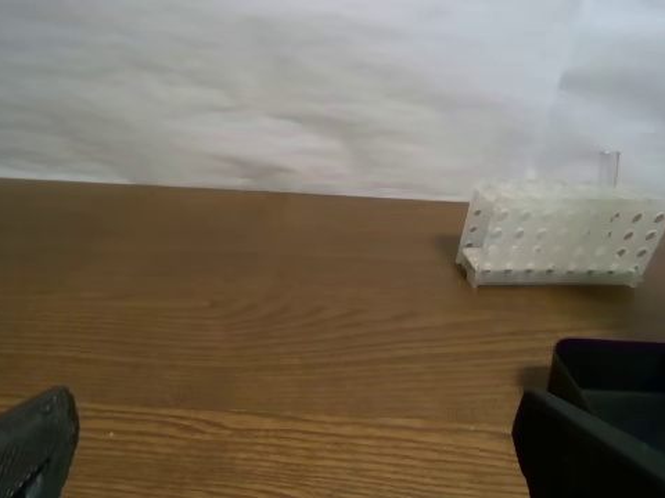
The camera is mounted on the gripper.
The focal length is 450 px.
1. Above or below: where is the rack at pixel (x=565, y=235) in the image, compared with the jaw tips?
above
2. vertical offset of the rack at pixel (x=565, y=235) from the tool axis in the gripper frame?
down by 10.8 cm
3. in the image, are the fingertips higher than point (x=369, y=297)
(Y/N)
N
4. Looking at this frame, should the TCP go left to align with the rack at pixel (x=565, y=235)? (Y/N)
N
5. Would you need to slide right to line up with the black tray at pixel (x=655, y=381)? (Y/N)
Y
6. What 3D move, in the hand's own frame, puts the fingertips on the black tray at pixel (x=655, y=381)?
right by 25.8 cm, down by 16.1 cm, forward by 19.8 cm
